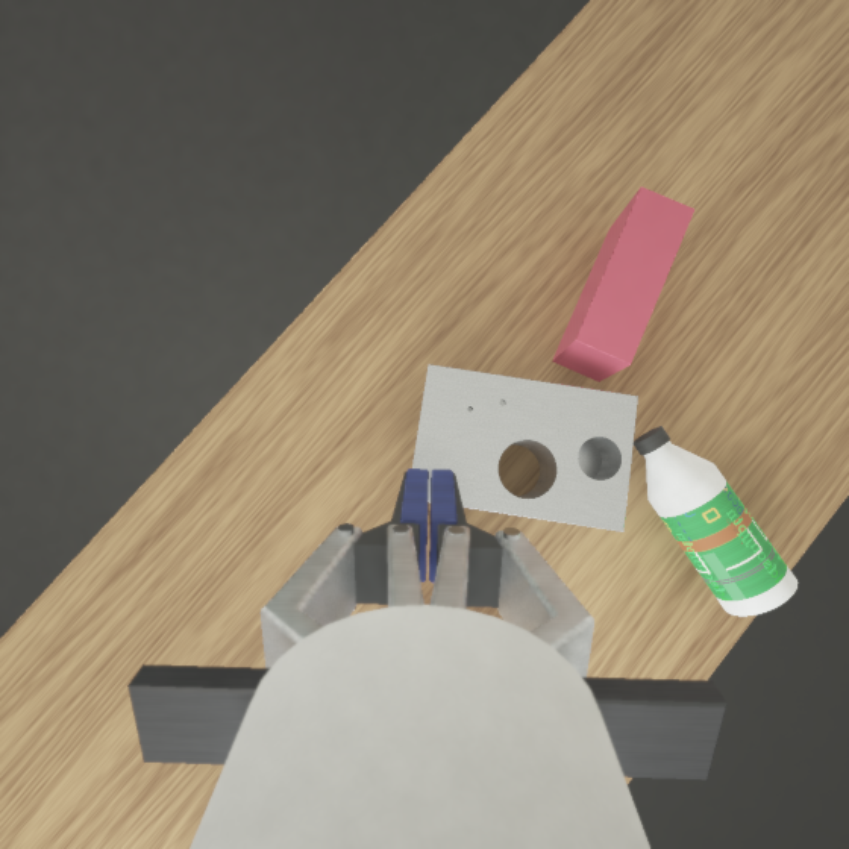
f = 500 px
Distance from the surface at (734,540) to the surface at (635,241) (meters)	0.27
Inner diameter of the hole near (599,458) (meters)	0.04
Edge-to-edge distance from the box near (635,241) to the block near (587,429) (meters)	0.02
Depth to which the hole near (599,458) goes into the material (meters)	0.05
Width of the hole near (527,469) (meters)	0.05
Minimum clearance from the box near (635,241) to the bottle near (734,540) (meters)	0.06
